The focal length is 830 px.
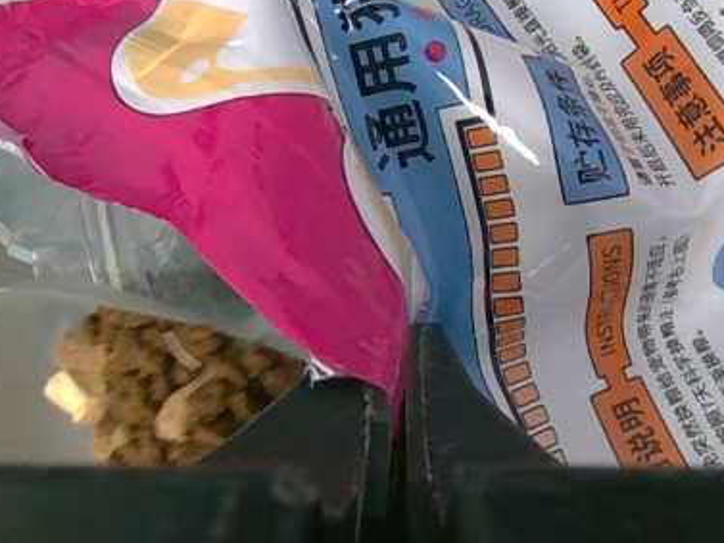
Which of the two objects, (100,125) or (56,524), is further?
(100,125)

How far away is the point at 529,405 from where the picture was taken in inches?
5.97

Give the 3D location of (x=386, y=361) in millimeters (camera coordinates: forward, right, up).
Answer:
(117, 4, -13)

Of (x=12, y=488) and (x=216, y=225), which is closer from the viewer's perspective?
(x=12, y=488)

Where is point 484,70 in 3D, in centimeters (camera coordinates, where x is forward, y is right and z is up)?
(14.1, 2.1, 3.5)

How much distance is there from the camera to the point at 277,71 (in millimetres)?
132

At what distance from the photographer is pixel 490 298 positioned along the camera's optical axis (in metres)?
0.14

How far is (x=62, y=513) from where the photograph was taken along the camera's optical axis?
0.114 feet

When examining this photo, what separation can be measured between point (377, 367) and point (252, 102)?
0.05 meters

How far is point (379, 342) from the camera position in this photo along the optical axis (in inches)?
4.58

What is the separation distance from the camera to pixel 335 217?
0.12m

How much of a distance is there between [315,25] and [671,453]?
0.359ft

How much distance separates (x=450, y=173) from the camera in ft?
0.46

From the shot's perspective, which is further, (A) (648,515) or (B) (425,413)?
(B) (425,413)

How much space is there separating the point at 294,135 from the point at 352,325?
3.2cm

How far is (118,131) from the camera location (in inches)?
5.26

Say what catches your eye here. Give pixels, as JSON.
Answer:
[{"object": "kibble", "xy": [160, 380]}]

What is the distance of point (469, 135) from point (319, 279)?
0.133 feet
